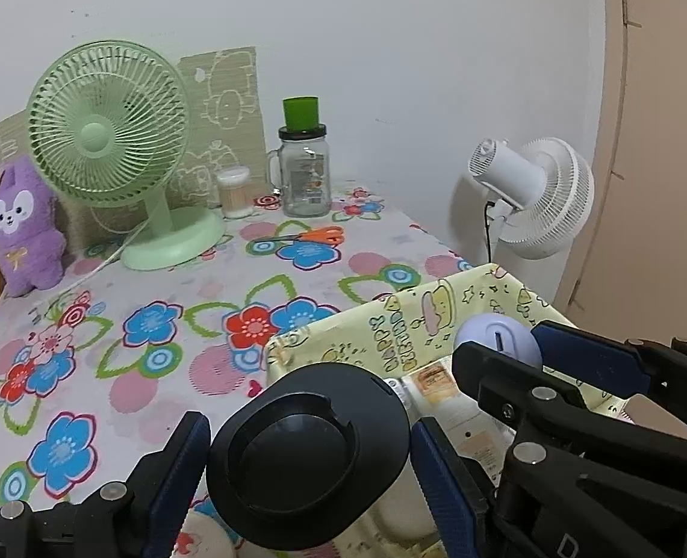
Along the camera's viewing axis, point (203, 325) is 0.372 metres out.
Along the camera's viewing axis, point (364, 122) is 0.685 metres out.
Along the camera's viewing axis, point (204, 357) is 0.333 metres out.
Along the camera's viewing axis, point (466, 120) is 0.775 metres out.
Along the camera's viewing axis, point (124, 105) is 0.314 metres out.
Along the camera's viewing axis, point (387, 496) is 0.200 metres out.
Point (49, 379) has a depth from the camera of 0.300 metres.
